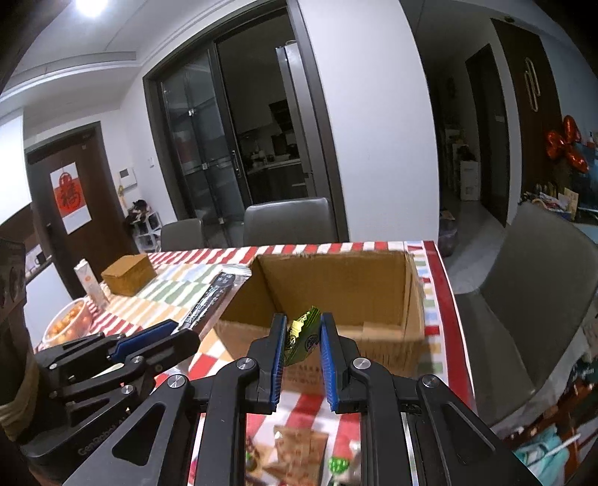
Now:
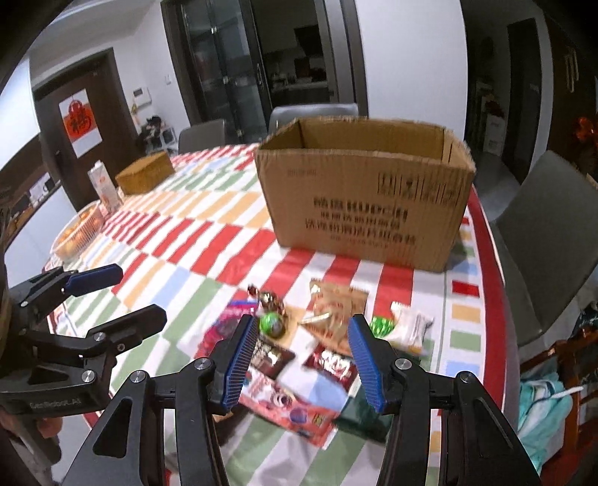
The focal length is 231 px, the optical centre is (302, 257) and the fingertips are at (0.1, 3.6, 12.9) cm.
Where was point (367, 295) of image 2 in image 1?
[327, 435]
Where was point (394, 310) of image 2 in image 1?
[352, 448]
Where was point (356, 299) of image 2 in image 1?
[316, 441]
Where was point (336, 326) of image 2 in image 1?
[294, 470]
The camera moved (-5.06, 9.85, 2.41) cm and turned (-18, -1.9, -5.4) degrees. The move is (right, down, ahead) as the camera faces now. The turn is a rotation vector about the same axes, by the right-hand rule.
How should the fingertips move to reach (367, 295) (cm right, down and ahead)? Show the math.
Same point in image 1: (327, 435)
Lens distortion: large, but it has little effect on this depth
Corrected for the turn = (327, 435) rotated by (18, 1.9, 5.4) degrees = (319, 341)
Parallax in x = 319 - 367 = -48 px
Pixels from centre = 319 - 302 = 17 px
Depth = (focal length * move right - pixels from centre * move ahead) / parallax = (231 * (-5.06) - 17 * 2.41) / (-48) = (-1168.86 - 40.97) / (-48) = -1209.83 / (-48) = 25.2 cm
Right of the camera ≈ 7.3 cm
Down from the camera ≈ 4.3 cm
From the fingertips = (right, down, depth) - fingertips = (7.3, 4.3, 25.2) - (0.1, 3.6, 12.9) = (7.2, 0.7, 12.3) cm
Between the fingers? no
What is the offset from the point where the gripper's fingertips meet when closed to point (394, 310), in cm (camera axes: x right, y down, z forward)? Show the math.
Same point in image 1: (352, 448)
Lens distortion: large, but it has little effect on this depth
Corrected for the turn = (352, 448) rotated by (18, 1.9, 5.4) degrees = (339, 352)
Parallax in x = 339 - 394 = -55 px
Pixels from centre = 339 - 302 = 37 px
Depth = (focal length * move right - pixels from centre * move ahead) / parallax = (231 * (-5.06) - 37 * 2.41) / (-55) = (-1168.86 - 89.17) / (-55) = -1258.03 / (-55) = 22.9 cm
Right of the camera ≈ 9.8 cm
Down from the camera ≈ 5.6 cm
From the fingertips = (right, down, depth) - fingertips = (9.8, 5.6, 22.9) - (0.1, 3.6, 12.9) = (9.7, 2.0, 10.0) cm
Between the fingers? no
